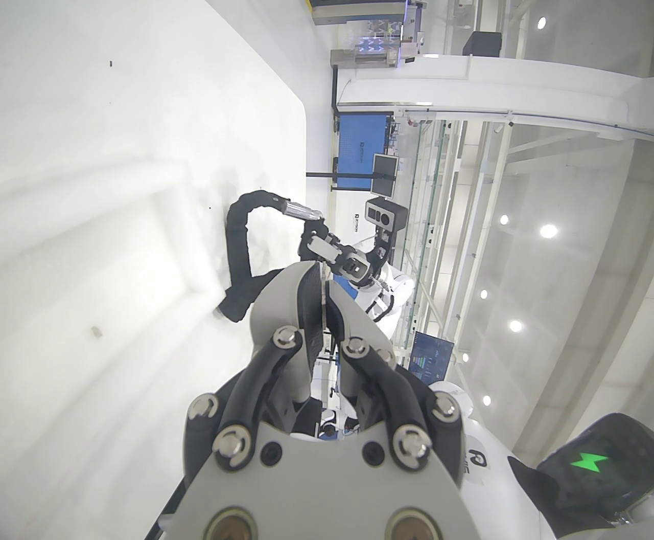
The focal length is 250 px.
**Which is closer to where the photo was taken from, pixel (458, 241) or pixel (430, 29)?**
pixel (430, 29)

**Which is closer to where the photo was taken from, pixel (497, 356) or pixel (283, 36)?**
pixel (283, 36)

**Which is closer to where the photo was taken from, pixel (388, 95) or pixel (420, 200)?**
pixel (388, 95)

